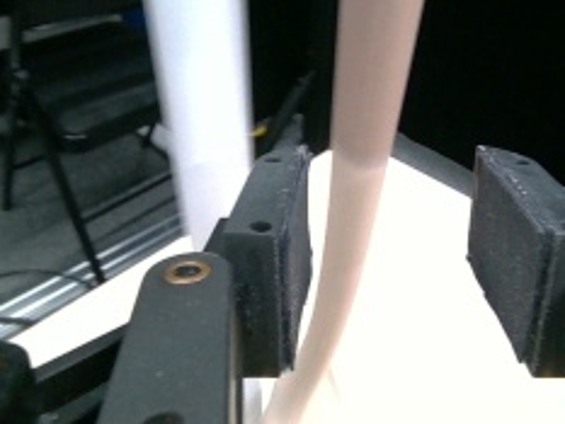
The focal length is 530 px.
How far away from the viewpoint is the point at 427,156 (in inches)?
62.80

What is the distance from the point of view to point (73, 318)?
0.455m

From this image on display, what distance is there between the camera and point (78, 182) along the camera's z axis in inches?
63.24

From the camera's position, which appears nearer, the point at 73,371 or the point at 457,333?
the point at 73,371

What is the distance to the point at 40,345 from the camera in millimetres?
436

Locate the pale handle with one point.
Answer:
(369, 119)

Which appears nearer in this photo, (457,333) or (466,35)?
(457,333)

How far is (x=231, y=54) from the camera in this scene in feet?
0.380

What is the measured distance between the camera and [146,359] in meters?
0.061

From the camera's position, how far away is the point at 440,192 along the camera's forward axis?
1.951 feet

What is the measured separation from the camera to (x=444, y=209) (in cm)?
57.2

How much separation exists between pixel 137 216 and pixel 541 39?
112.9 cm

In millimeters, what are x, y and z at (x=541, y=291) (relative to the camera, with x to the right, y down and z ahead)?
(41, 13, 79)

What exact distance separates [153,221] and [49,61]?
0.477 meters

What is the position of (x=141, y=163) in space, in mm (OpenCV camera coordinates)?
(-424, -151, 1689)

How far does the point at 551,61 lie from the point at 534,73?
0.177ft

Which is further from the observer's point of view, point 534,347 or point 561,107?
point 561,107

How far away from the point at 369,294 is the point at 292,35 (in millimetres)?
1311
